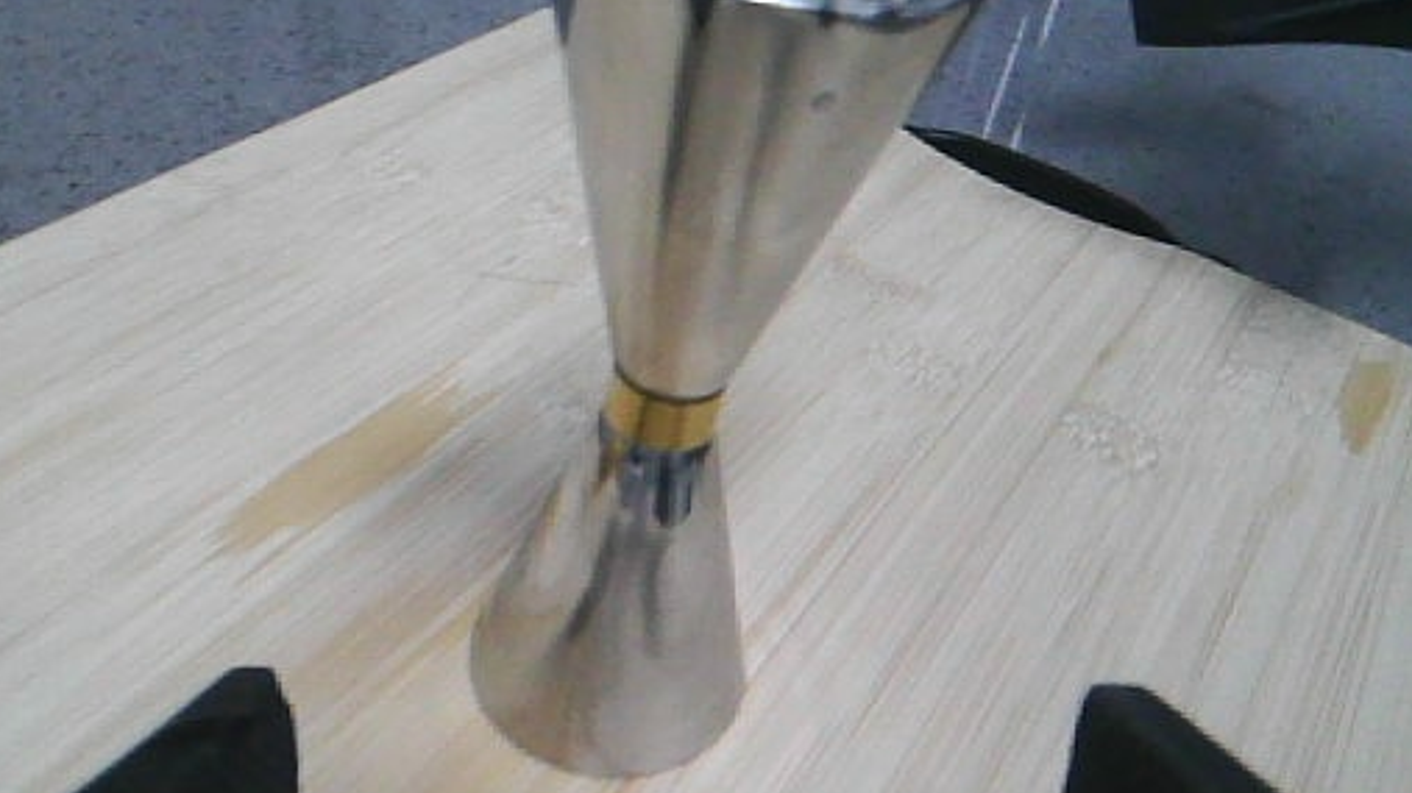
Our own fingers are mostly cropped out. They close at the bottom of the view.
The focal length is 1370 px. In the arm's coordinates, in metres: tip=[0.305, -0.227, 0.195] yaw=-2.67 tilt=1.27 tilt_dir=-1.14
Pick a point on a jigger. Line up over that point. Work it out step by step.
Jigger: pixel (692, 301)
Where the gripper would land: below the image
Error right in the image ≈ -0.002 m
Error up in the image ≈ 0.051 m
Image right, in the arm's axes = (cos(yaw), sin(yaw)) = (cos(-2.67), sin(-2.67)) = (-0.891, -0.454)
Image up, in the arm's axes = (-sin(yaw), cos(yaw)) = (0.454, -0.891)
Move = error right · image right + error up · image up = -0.002 · (-0.891, -0.454) + 0.051 · (0.454, -0.891) = (0.025, -0.045) m
New position = tip + move = (0.305, -0.227) + (0.025, -0.045) = (0.330, -0.272) m
Length of the move = √(0.025² + (-0.045)²) = 0.051 m
Already lined up (within 0.02 m)? 0.051 ≥ 0.02, so no
